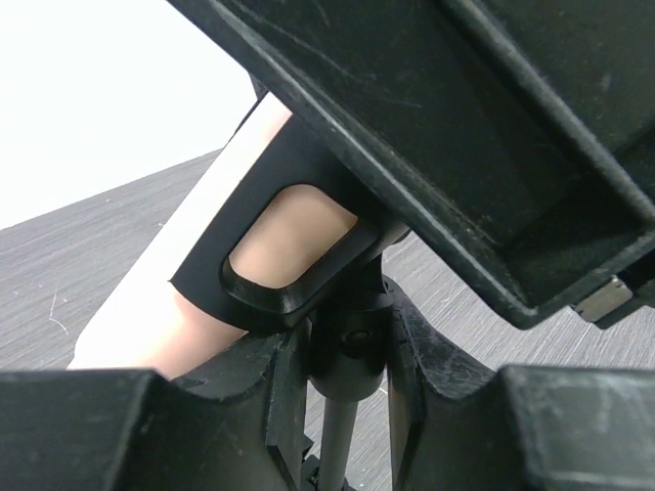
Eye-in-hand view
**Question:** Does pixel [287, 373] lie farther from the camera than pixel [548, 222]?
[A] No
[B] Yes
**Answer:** [B]

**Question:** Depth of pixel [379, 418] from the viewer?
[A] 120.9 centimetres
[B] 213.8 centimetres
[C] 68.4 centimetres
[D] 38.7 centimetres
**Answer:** [D]

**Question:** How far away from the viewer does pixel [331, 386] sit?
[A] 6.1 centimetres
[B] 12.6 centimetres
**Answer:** [B]

